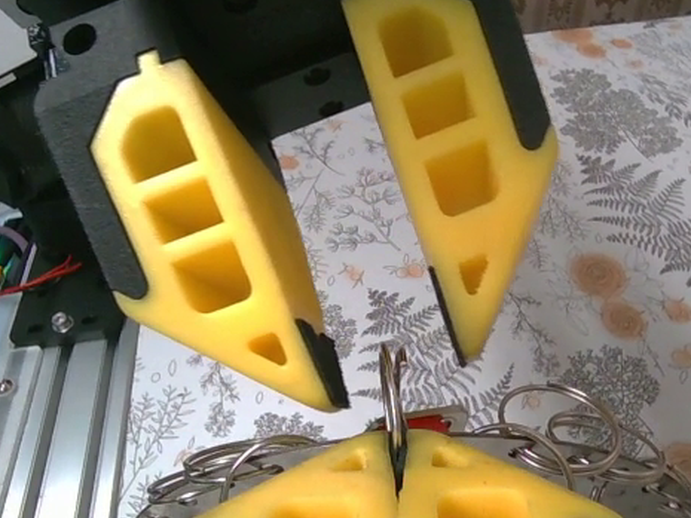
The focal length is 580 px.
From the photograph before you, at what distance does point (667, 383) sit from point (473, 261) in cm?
31.3

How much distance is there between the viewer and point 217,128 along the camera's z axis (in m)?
0.10

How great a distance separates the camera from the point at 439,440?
85 millimetres

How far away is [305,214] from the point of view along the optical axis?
46.9 centimetres

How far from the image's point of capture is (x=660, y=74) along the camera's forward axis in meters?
0.57

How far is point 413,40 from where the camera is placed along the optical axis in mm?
97

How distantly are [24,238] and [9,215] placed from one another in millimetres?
34

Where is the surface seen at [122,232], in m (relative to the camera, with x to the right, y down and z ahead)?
(-0.036, -0.004, 0.096)

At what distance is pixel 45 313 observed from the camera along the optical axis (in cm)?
41.0

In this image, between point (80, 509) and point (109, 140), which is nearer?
point (109, 140)

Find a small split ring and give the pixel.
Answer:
[393,383]

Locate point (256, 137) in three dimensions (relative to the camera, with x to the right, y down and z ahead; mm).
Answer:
(-20, -28, 134)

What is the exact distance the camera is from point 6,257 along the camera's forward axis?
1.546ft

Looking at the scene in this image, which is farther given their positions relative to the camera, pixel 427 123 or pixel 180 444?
pixel 180 444

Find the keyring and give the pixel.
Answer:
(563, 428)

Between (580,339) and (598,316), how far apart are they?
0.02m

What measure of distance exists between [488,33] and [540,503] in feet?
0.23

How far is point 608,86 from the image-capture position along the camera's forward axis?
559mm

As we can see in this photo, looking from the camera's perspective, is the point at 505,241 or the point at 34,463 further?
the point at 34,463
